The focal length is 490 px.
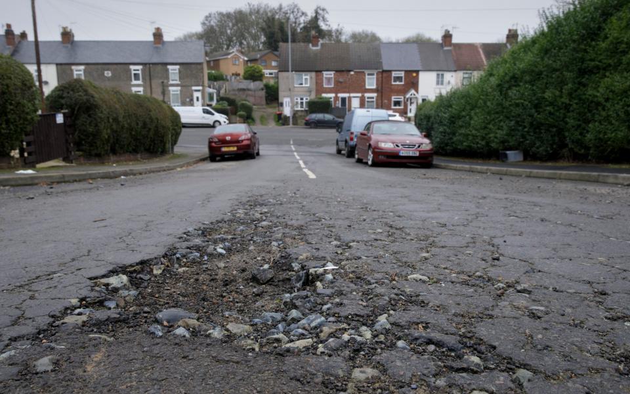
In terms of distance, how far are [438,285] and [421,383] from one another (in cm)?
151

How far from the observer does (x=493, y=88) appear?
1673 cm

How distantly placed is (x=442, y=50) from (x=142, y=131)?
54021 mm

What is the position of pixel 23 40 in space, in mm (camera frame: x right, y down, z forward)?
(-36134, -19388, 61031)

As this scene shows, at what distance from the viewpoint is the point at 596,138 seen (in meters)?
13.2

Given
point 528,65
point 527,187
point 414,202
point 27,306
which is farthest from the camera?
point 528,65

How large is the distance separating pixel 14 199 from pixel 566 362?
972 centimetres

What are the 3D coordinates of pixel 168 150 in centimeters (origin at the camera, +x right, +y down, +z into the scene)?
(-650, -205, 2184)

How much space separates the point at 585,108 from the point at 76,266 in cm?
1348

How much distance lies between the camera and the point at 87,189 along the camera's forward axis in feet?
36.1

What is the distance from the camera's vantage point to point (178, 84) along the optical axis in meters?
62.2

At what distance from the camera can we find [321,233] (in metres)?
5.75

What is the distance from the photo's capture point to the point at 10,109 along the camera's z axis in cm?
1297

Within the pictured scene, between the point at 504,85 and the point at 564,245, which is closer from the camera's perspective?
the point at 564,245

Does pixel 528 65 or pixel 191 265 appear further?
pixel 528 65

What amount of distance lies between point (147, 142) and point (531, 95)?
13899 mm

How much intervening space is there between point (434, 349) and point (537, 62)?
47.7ft

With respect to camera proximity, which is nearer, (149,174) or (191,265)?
(191,265)

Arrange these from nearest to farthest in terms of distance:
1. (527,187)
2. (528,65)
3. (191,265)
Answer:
(191,265)
(527,187)
(528,65)

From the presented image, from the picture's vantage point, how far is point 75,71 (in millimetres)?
60000

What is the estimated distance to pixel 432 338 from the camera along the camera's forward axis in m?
2.91

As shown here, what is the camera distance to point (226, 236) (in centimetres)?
573

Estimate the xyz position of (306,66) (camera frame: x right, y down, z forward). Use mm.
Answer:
(-1067, -16938, 64062)
